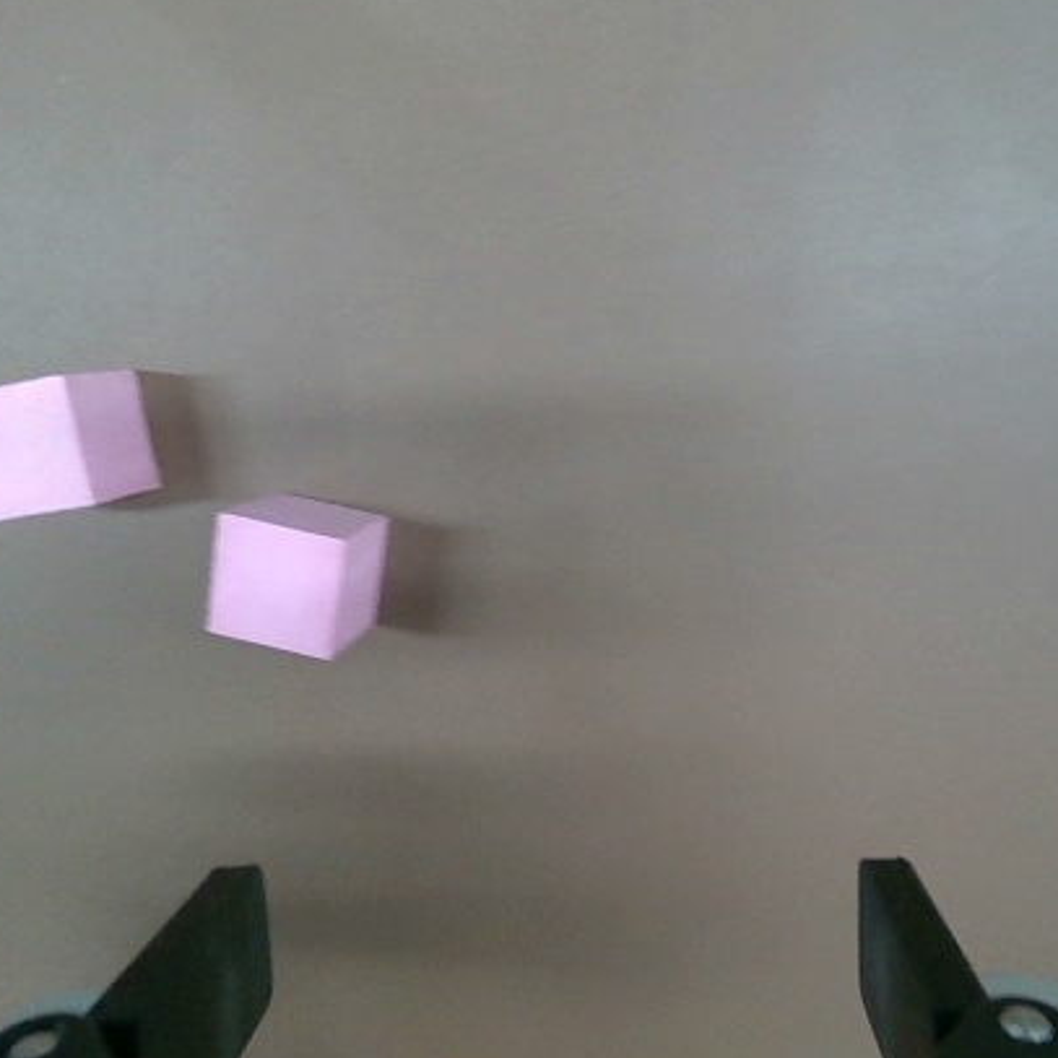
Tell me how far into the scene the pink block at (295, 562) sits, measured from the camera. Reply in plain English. The depth of the pink block at (295, 562) is 18.4 inches.
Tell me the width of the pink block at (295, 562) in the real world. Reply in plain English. For the pink block at (295, 562), the width is 3.1 inches.
